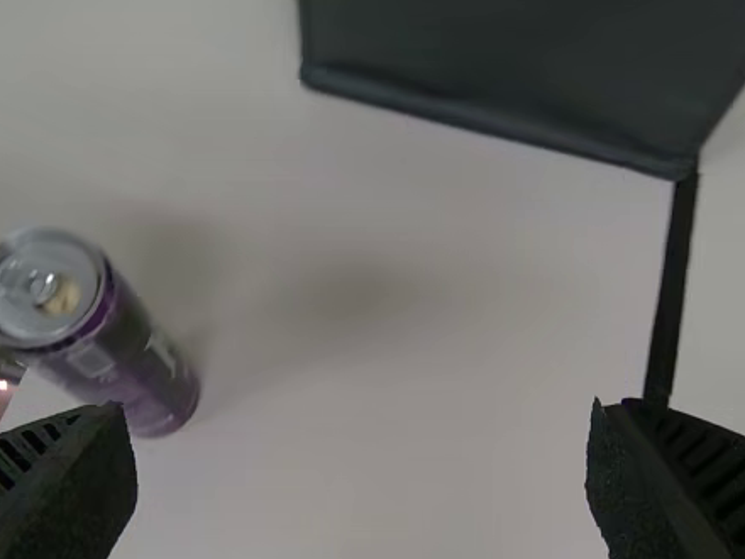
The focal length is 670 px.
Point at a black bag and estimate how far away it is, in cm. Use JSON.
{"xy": [527, 55], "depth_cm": 42.1}
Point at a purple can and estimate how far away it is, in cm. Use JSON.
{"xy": [131, 365], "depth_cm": 30.8}
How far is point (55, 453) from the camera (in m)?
0.096
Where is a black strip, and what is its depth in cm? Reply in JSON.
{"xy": [671, 293], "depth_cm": 45.3}
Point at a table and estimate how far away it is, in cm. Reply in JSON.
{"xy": [375, 547], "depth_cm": 38.7}
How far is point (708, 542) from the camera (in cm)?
7.9
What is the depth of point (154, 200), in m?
0.454
